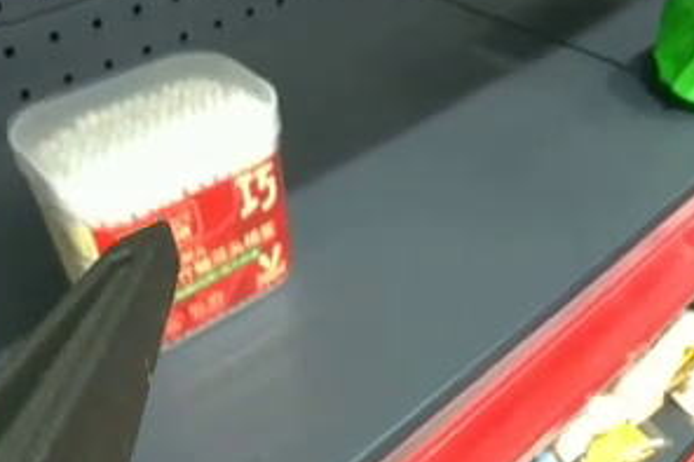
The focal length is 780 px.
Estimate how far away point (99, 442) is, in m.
0.101
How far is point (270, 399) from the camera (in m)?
0.289
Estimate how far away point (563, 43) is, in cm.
51.1
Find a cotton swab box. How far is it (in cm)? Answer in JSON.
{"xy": [146, 148], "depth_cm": 27.2}
